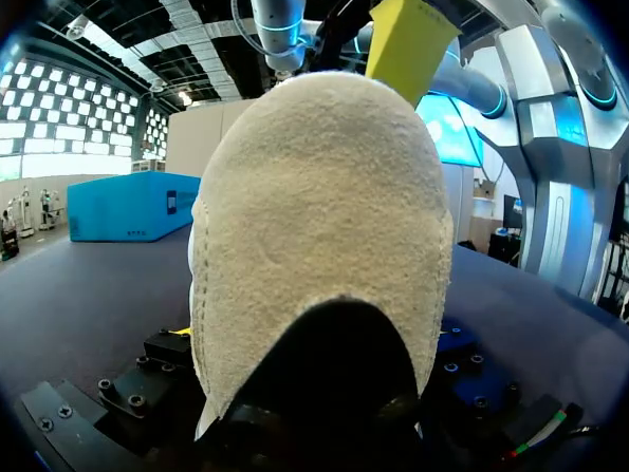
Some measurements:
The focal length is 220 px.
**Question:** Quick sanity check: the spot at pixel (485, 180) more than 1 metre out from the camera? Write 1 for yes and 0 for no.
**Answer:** 1

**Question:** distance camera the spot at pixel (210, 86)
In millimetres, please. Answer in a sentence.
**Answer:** From where the picture was taken, the spot at pixel (210, 86) is about 4577 millimetres away.

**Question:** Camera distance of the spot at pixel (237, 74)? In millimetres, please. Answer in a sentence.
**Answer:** The distance from the camera to the spot at pixel (237, 74) is 4106 millimetres.

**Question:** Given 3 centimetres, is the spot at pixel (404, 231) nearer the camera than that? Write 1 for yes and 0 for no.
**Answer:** 0

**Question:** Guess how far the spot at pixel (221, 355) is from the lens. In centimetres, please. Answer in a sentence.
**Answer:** Seen from the camera, the spot at pixel (221, 355) lies at a depth of 5.1 centimetres.

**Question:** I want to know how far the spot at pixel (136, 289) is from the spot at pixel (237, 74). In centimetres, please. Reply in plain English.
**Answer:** Straight-line distance, the spot at pixel (136, 289) to the spot at pixel (237, 74): 580.9 centimetres.

